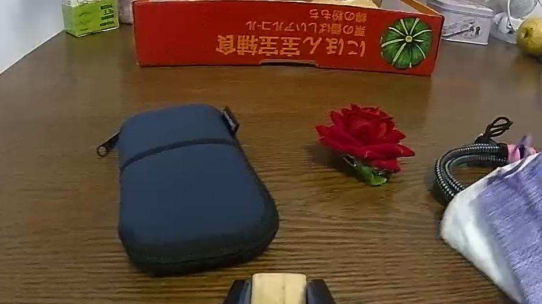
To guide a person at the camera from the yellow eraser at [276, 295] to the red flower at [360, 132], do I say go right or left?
right
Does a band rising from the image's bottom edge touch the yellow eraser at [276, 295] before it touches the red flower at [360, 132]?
yes
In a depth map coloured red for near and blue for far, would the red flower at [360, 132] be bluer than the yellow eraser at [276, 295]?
yes
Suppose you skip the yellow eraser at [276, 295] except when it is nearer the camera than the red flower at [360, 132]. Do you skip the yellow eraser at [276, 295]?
no
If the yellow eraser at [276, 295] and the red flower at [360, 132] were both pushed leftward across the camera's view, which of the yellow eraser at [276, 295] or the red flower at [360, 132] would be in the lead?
the yellow eraser
